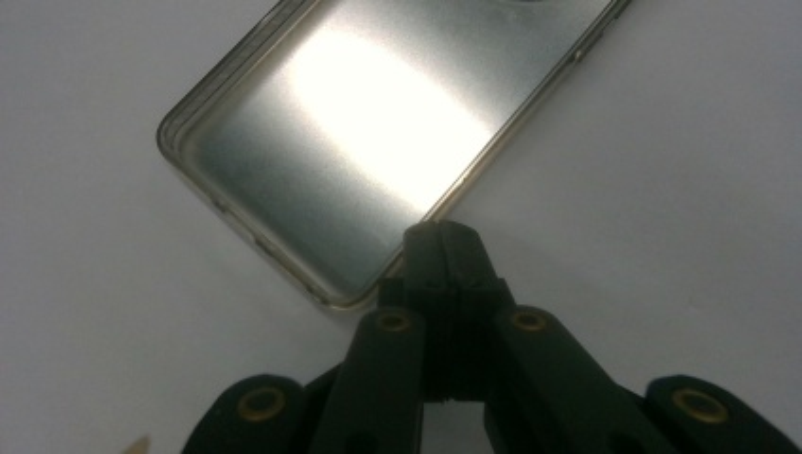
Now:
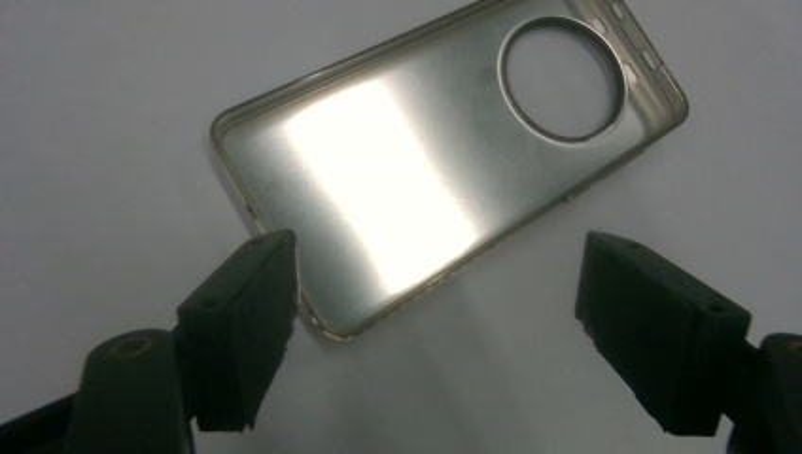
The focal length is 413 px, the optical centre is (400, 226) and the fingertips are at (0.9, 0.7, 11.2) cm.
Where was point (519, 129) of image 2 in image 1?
[492, 7]
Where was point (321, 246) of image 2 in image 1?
[311, 212]
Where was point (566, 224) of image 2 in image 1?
[596, 91]
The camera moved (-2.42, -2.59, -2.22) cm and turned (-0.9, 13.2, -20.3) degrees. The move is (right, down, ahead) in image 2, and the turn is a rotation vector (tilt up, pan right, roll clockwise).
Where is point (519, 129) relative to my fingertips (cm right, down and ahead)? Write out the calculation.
Match in image 1: (492, 7)
Lens distortion: small
Corrected for the turn = (492, 7) rotated by (0.9, -13.2, 20.3) degrees = (466, 36)
Parallax in y = 36 - 129 = -93 px
Pixels from centre = 36 - 226 = -190 px
Depth = (focal length * move down - pixels from centre * move ahead) / parallax = (413 * (-2.59) - (-190) * (-2.22)) / (-93) = (-1069.67 - 421.8) / (-93) = -1491.47 / (-93) = 16.0 cm
Right of the camera = (x - centre x) * depth / focal length = (519 - 400) * 16.0 / 413 = 4.6 cm
Down from the camera = (y - centre y) * depth / focal length = (129 - 226) * 16.0 / 413 = -3.8 cm
Offset = (right, down, depth) - fingertips = (4.6, -3.8, 16.0) - (0.9, 0.7, 11.2) = (3.7, -4.5, 4.8) cm
Between the fingers? no
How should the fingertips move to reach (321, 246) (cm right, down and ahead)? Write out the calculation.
Match in image 1: (311, 212)
Lens distortion: small
Corrected for the turn = (311, 212) rotated by (0.9, -13.2, 20.3) degrees = (219, 154)
Parallax in x = 219 - 321 = -102 px
Pixels from centre = 219 - 400 = -181 px
Depth = (focal length * move right - pixels from centre * move ahead) / parallax = (413 * (-2.42) - (-181) * (-2.22)) / (-102) = (-999.46 - 401.82) / (-102) = -1401.28 / (-102) = 13.7 cm
Right of the camera = (x - centre x) * depth / focal length = (321 - 400) * 13.7 / 413 = -2.6 cm
Down from the camera = (y - centre y) * depth / focal length = (246 - 226) * 13.7 / 413 = 0.7 cm
Offset = (right, down, depth) - fingertips = (-2.6, 0.7, 13.7) - (0.9, 0.7, 11.2) = (-3.5, 0.0, 2.5) cm
Between the fingers? no
